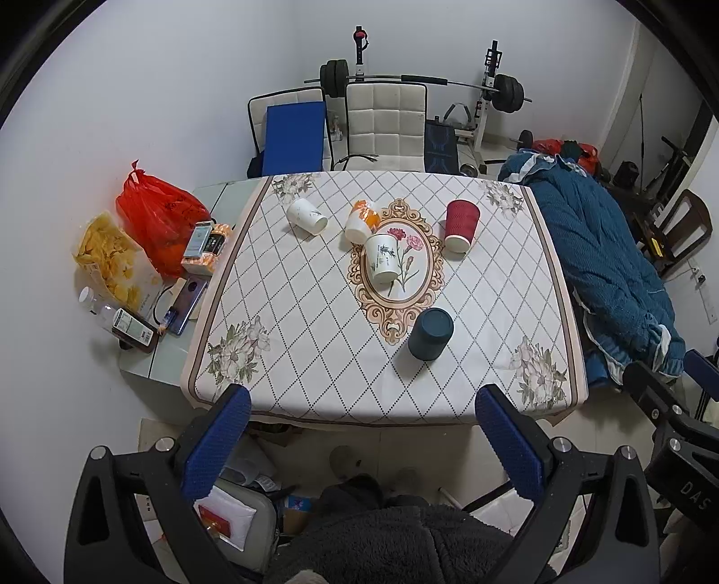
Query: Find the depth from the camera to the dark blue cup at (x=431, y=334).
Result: 424 mm
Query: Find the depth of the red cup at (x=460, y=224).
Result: 581 mm
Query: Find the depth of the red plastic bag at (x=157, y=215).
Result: 543 mm
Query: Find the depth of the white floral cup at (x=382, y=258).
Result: 554 mm
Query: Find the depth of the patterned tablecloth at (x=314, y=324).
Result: 559 mm
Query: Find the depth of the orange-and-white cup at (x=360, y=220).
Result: 596 mm
